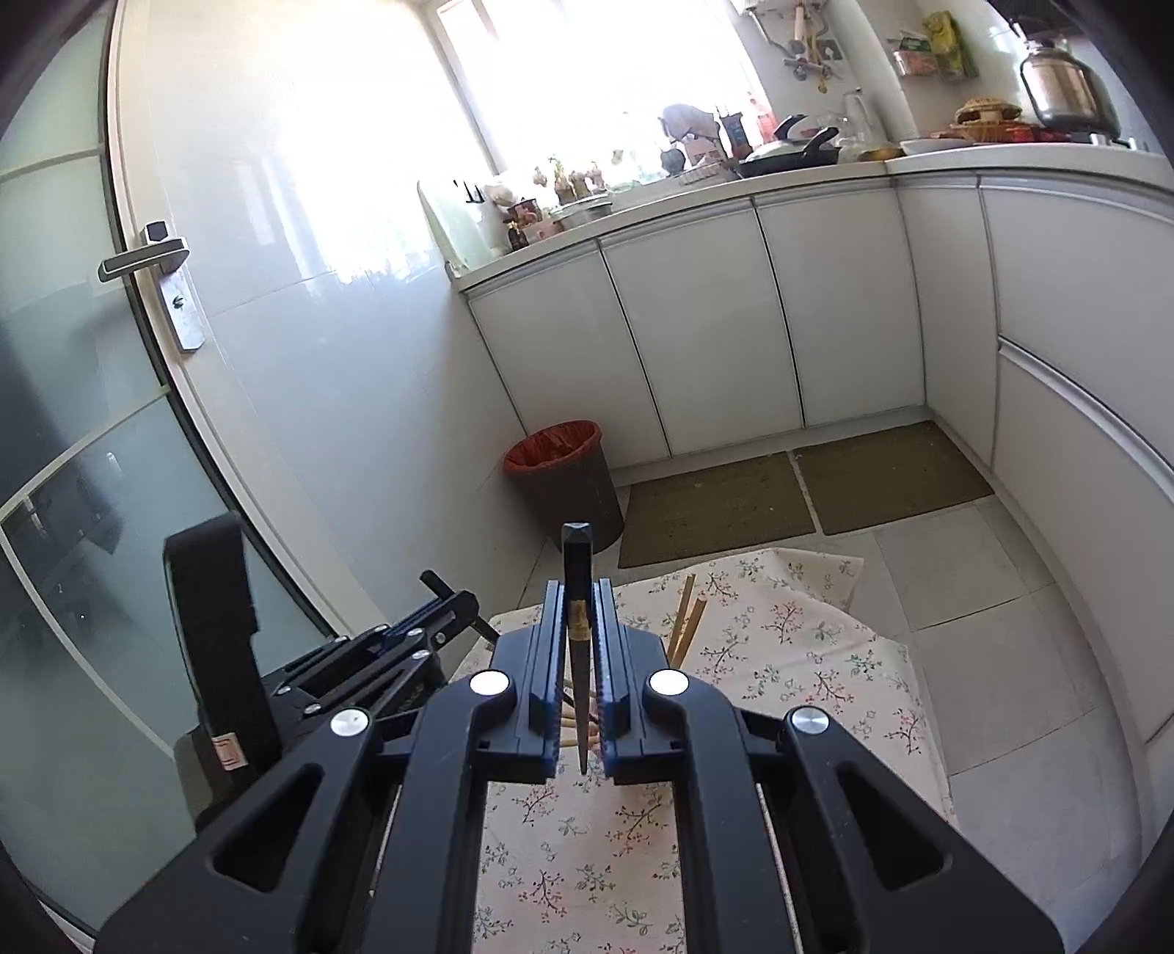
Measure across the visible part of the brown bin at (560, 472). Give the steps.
True size ≈ 22.2 cm
Edges: (526, 500), (610, 479)
Apparent size = √((610 - 526)² + (500 - 479)²) = 87 px
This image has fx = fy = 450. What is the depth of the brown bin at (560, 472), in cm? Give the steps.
Distance = focal length × true size / apparent size = 450 × 22.2 / 87 = 114.8 cm
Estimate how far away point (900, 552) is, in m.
0.783
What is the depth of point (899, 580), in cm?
73.2
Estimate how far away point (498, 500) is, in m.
1.149
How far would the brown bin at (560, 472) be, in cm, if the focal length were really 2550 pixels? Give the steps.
Distance = focal length × true size / apparent size = 2550 × 22.2 / 87 = 650.7 cm
